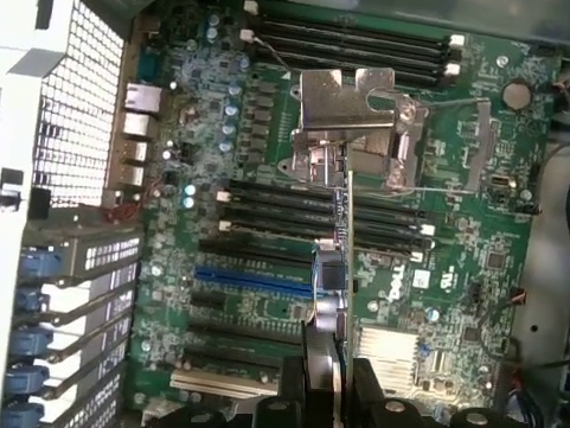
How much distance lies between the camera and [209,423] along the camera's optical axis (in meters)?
0.097

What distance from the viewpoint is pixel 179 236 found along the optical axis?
0.351m

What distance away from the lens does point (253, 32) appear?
332mm

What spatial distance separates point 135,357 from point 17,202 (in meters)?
0.193

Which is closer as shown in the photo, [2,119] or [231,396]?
[2,119]

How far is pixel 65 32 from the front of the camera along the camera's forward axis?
0.214m

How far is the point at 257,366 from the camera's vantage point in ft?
1.140

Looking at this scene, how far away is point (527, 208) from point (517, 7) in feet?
0.438

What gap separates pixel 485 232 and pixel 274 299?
16.5 centimetres

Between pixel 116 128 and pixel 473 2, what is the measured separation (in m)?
0.248

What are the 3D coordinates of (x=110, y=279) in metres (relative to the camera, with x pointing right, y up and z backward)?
(-0.111, -0.042, -0.298)

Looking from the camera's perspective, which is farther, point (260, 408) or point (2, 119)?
point (2, 119)

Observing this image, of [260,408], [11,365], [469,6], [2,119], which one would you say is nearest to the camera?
[260,408]

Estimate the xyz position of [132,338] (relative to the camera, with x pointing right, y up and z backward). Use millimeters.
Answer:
(-118, -96, -356)

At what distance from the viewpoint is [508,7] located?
0.300 m

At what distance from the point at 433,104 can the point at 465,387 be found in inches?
8.36

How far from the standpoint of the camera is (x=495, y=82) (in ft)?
1.116

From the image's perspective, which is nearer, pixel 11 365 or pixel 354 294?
pixel 11 365

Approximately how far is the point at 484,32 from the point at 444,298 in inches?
7.73

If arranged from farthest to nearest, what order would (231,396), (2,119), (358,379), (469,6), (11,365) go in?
(231,396) > (469,6) > (11,365) > (2,119) > (358,379)

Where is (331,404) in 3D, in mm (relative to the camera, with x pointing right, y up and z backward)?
(13, -52, -126)

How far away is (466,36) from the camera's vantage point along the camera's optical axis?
340 mm

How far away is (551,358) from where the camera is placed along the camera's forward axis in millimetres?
356
